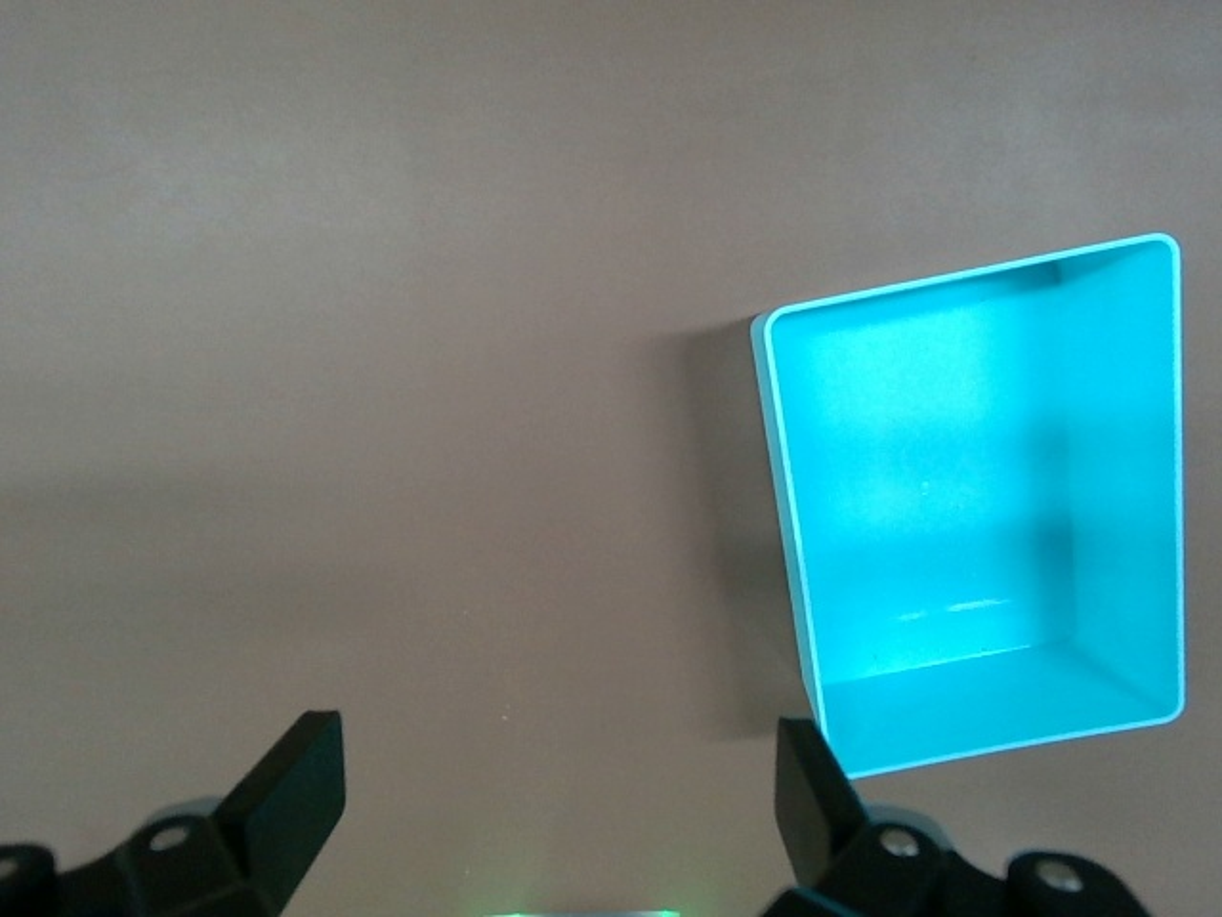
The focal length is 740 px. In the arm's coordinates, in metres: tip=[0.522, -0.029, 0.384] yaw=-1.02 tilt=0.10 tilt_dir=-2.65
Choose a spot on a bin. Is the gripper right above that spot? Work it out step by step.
Bin: at (779, 459)
Where the gripper would land: (598, 431)
Error right in the picture ≈ 0.122 m
Error up in the picture ≈ -0.012 m
Picture right, in the arm's axes = (cos(yaw), sin(yaw)) = (cos(-1.02), sin(-1.02)) = (0.523, -0.852)
Picture up, in the arm's axes = (-sin(yaw), cos(yaw)) = (0.852, 0.523)
Move = error right × picture right + error up × picture up = 0.122 × (0.523, -0.852) + (-0.012) × (0.852, 0.523) = (0.054, -0.110) m
New position = tip + move = (0.522, -0.029) + (0.054, -0.110) = (0.576, -0.139) m
Length of the move = √(0.054² + (-0.110)²) = 0.123 m
Lined up (within 0.02 m)? 0.123 ≥ 0.02, so no
